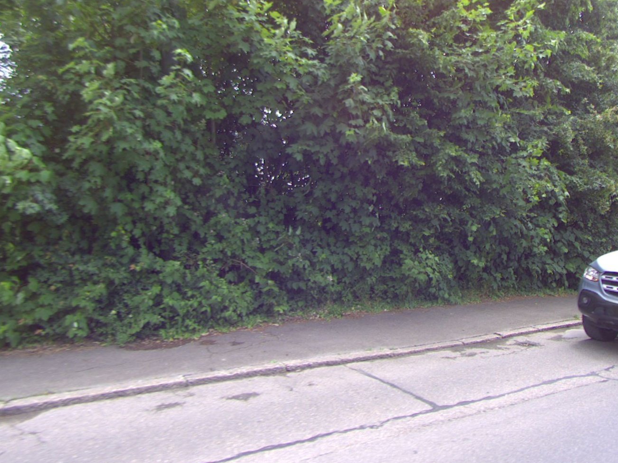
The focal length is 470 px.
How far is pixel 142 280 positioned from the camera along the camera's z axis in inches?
234

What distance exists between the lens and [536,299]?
29.1 ft

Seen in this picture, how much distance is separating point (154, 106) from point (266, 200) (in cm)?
317

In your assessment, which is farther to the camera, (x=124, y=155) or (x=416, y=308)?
(x=416, y=308)

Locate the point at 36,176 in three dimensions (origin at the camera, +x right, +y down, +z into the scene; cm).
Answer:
(-273, -53, 477)

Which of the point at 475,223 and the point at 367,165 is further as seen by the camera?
the point at 475,223

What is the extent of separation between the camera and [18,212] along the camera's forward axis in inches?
188

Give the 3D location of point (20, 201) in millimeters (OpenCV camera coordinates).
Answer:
(-2695, -272, 4457)

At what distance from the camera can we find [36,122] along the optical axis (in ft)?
16.6

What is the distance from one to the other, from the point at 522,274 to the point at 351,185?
5.17 m

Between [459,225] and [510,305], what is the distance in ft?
5.52

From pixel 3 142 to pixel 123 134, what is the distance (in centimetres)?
108

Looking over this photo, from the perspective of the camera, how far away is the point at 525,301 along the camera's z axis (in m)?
8.76

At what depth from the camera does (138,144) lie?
201 inches

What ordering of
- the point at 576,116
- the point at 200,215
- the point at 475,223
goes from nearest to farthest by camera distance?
the point at 200,215, the point at 475,223, the point at 576,116

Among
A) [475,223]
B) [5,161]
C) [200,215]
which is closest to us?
[5,161]

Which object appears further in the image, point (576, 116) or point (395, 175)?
point (576, 116)

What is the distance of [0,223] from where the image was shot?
5.01 meters

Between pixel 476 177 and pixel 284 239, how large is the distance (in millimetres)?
3567

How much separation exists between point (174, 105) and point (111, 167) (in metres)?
1.03

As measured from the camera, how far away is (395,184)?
26.6ft

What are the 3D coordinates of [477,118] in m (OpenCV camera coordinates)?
(2.65, -1.70, 7.23)

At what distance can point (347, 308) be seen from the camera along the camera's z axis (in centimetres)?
749
